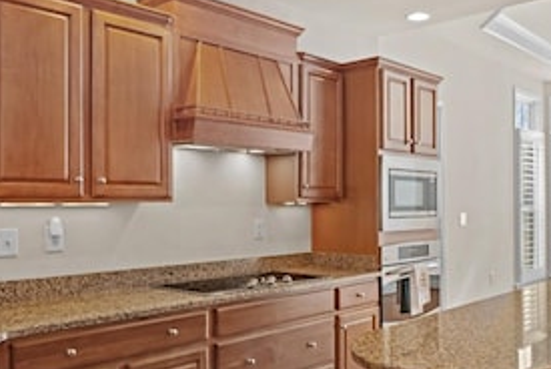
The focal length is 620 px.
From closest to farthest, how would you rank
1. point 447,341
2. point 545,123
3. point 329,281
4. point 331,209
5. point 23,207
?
point 447,341 < point 23,207 < point 329,281 < point 331,209 < point 545,123

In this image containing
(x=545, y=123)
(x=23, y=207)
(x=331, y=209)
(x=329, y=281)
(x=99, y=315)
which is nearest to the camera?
(x=99, y=315)

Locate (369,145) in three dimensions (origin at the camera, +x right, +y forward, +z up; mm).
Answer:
(651, 4202, 260)

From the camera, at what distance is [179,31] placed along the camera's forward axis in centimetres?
338

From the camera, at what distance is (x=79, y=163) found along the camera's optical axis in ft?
9.70

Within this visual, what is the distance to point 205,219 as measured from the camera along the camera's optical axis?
3.88 m

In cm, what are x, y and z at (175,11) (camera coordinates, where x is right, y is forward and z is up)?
(-51, 337, 90)

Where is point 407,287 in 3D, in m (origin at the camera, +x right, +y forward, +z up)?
(0.93, 4.25, -0.72)

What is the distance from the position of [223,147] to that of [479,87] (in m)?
3.80

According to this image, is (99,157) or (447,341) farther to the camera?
(99,157)

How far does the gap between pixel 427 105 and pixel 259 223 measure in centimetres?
158

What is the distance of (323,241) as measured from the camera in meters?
4.46

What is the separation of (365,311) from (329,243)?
0.62m

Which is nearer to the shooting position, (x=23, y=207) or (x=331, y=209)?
(x=23, y=207)

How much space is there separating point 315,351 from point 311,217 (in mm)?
1154

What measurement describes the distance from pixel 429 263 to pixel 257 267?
52.4 inches

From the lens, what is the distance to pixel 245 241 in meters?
4.09

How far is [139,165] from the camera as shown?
3199mm

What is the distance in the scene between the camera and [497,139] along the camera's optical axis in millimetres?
6620

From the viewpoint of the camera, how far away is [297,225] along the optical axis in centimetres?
444

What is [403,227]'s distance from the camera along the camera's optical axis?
4.32 m

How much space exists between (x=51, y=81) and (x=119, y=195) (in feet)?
1.97
